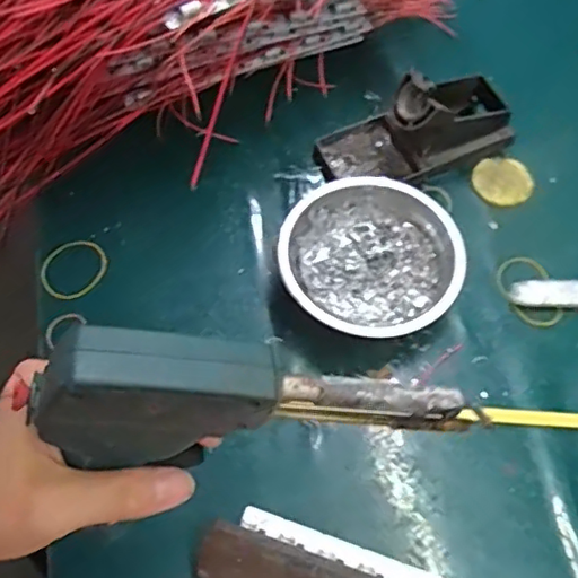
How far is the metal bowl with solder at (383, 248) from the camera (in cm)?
48.1
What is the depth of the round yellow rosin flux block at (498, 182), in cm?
53.8
